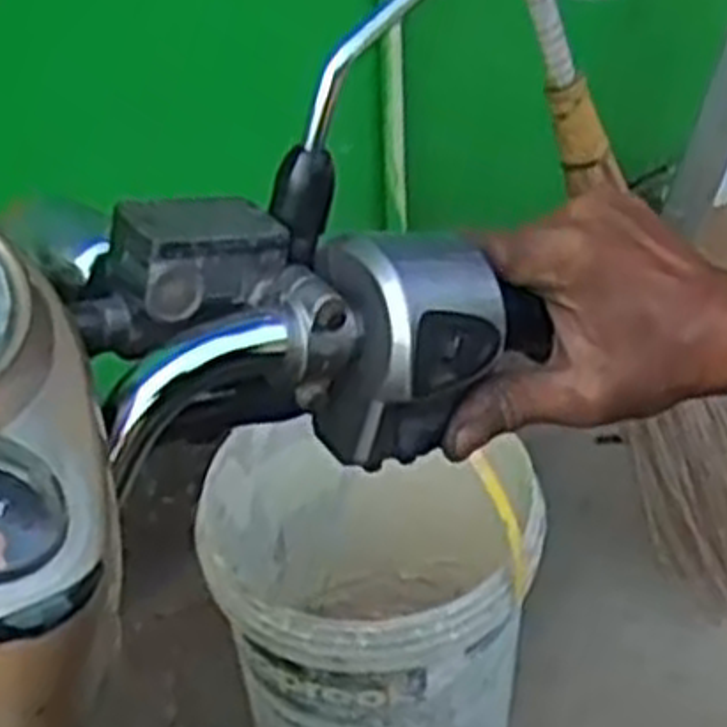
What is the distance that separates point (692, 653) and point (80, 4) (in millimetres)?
1018

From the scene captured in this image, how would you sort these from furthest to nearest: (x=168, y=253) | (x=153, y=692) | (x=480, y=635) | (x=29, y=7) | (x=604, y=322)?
(x=29, y=7) > (x=153, y=692) > (x=480, y=635) > (x=604, y=322) > (x=168, y=253)

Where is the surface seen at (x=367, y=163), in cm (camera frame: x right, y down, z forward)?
(0.4, -20.5, 126.3)

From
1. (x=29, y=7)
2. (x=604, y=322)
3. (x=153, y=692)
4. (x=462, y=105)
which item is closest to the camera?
(x=604, y=322)

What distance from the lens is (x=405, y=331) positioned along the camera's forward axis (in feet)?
1.403

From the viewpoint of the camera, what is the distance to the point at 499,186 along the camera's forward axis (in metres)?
1.284

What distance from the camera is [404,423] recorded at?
1.434 feet

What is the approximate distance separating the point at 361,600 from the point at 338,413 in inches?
38.13

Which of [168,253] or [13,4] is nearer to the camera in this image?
[168,253]

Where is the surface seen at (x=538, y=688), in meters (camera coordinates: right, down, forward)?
(0.183, 0.339, 1.295)

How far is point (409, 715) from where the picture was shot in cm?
109.4

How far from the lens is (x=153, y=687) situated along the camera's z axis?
1.342 metres

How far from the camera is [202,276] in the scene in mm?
420

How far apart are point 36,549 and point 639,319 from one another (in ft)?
0.779

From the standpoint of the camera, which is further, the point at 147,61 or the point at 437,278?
the point at 147,61

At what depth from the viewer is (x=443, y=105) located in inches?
46.53

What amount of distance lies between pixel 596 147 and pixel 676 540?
471mm

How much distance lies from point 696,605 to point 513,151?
55.3 cm

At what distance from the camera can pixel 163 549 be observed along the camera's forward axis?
4.663 feet

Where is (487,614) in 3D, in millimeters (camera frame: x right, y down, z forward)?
(103, 208, 1031)

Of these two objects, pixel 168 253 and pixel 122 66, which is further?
pixel 122 66

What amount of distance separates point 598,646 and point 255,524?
0.390 m

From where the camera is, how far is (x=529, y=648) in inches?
51.57
